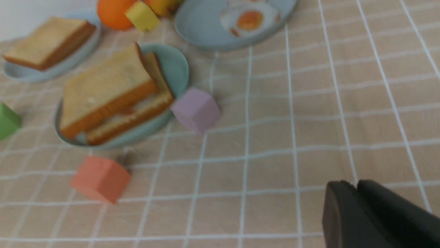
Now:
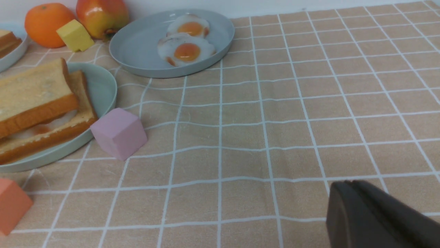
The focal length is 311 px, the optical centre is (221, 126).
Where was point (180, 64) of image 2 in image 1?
[244, 34]
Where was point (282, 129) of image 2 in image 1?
[356, 93]
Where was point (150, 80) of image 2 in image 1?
[216, 53]
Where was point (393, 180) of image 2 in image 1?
out of view
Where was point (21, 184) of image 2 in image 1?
[118, 160]
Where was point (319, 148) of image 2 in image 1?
[399, 112]
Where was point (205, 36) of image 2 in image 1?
[266, 0]
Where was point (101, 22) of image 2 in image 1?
[163, 0]
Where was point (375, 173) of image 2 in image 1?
out of view
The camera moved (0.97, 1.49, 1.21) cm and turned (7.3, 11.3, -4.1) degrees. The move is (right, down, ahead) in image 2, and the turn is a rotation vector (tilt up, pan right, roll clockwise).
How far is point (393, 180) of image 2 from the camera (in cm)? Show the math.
In image 1: out of view, so can't triangulate
Estimated depth ≈ 29.4 cm
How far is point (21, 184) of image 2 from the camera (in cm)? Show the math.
In image 1: (118, 160)
Lens distortion: small
Without the rotation = (118, 160) rotated by (-7.3, -11.3, 4.1) degrees = (37, 195)
Disparity in x = 37 − 21 = 16 px
Pixels from centre = 37 − 221 = -184 px
Depth = (focal length × move right − pixels from centre × move ahead) ÷ disparity = (311 × 0.97 − (-184) × 1.21) ÷ 16 = (301.67 − (-222.64)) ÷ 16 = 524.31 ÷ 16 = 32.8 cm
